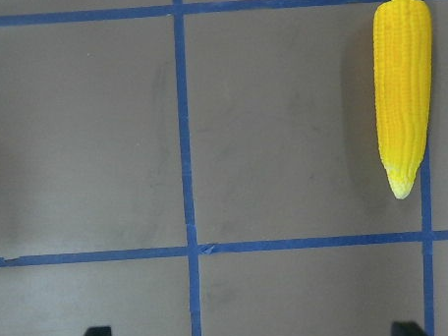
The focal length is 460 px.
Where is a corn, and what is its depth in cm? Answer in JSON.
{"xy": [402, 91], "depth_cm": 40.7}
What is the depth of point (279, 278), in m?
0.462
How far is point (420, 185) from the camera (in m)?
0.456
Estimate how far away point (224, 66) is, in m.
0.447
